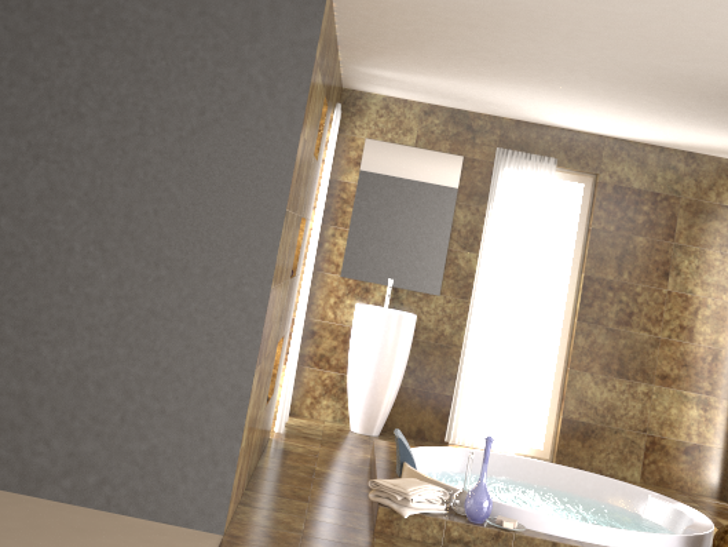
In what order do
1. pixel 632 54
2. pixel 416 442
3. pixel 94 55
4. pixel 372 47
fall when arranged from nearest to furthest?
pixel 94 55 < pixel 632 54 < pixel 372 47 < pixel 416 442

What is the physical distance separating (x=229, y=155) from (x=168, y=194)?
1.07ft

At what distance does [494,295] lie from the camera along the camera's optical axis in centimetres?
923

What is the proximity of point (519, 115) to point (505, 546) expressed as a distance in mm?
3800

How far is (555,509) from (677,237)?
2.94 metres

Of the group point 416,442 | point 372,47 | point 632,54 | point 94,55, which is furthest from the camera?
point 416,442

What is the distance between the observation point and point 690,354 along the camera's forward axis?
9.25 meters

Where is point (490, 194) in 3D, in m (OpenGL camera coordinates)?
(0.97, 0.61, -9.18)

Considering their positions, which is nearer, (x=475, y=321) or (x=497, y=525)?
(x=497, y=525)

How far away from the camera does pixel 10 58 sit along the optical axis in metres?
5.37

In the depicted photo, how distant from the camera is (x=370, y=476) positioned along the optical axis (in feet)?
24.4

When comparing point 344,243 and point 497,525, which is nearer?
point 497,525

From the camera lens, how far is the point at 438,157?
9.20 meters

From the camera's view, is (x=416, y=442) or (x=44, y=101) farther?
(x=416, y=442)

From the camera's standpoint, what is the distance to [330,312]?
9235mm

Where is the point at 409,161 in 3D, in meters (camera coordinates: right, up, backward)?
(0.35, 0.87, -9.20)

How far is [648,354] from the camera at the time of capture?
925 centimetres

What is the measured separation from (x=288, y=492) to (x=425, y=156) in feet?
11.4

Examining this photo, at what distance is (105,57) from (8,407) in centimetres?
161

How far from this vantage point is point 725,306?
30.3 feet

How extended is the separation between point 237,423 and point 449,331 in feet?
13.2

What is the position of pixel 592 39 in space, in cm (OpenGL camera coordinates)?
(110, 112, -563)

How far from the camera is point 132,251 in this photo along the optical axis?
540 centimetres
